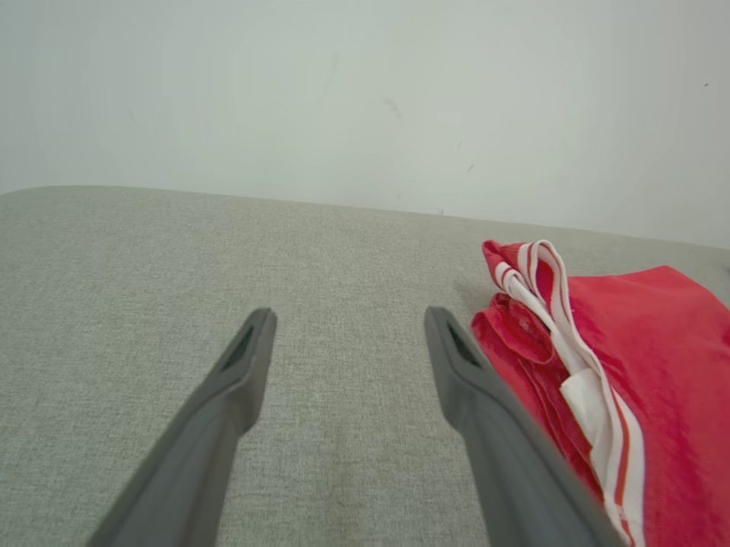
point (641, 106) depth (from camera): 601 millimetres
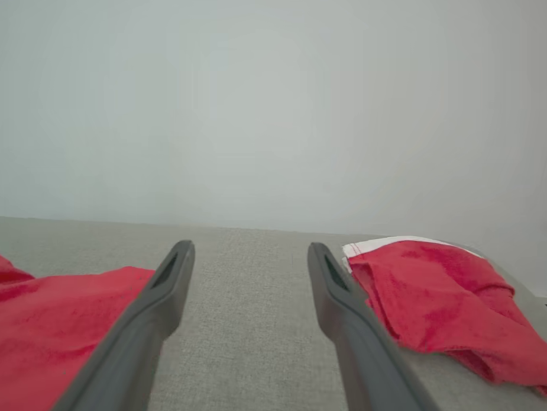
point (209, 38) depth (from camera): 574 millimetres
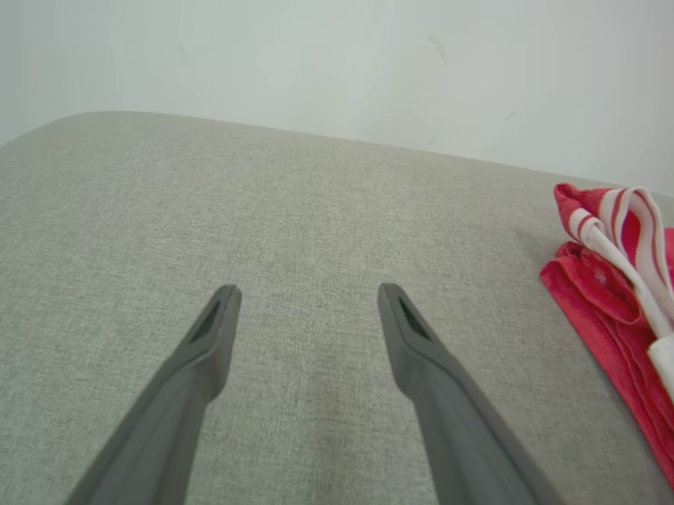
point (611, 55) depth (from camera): 570 millimetres
